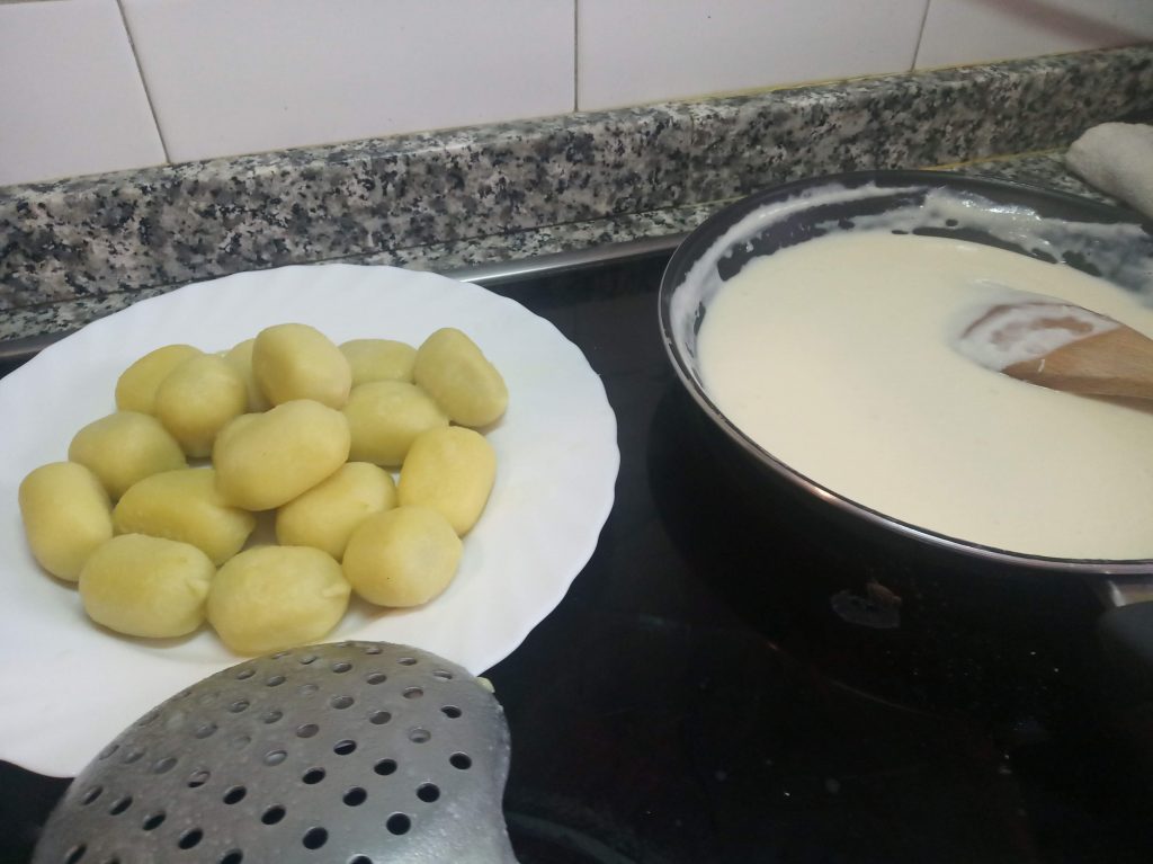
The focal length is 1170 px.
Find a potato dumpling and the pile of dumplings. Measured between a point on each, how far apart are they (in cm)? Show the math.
Potato dumpling: pixel (277, 597), depth ≈ 41.0 cm
Pile of dumplings: pixel (273, 466), depth ≈ 43.7 cm
Offset across the image ≈ 4.6 cm
Depth offset = 43.7 - 41.0 = 2.7 cm
Distance = √(offset across the image² + depth offset²) = √(4.6² + 2.7²) = 5.3 cm
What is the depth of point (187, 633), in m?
0.425
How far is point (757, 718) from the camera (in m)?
0.436
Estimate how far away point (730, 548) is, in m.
0.496
